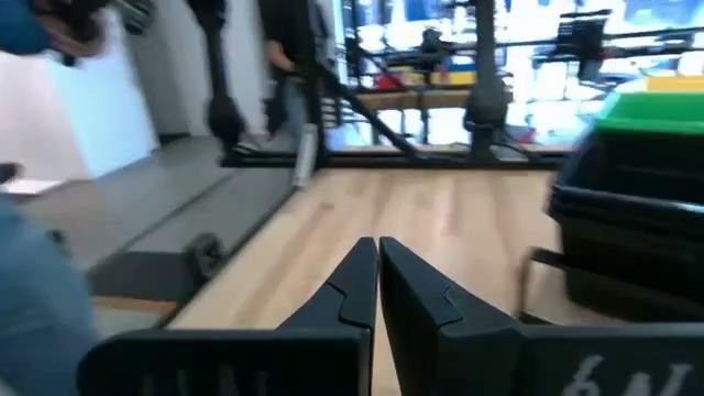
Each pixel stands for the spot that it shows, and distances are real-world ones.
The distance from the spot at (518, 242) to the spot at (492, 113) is 28.7 cm.
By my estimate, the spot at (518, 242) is 51.9 cm from the camera.
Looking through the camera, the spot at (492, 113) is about 69.2 cm away.
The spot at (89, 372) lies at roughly 3.5 cm from the camera.
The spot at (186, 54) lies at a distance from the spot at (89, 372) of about 462.3 cm.
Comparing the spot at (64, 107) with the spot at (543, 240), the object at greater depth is the spot at (64, 107).
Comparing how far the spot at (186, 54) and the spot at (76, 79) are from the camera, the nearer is the spot at (76, 79).
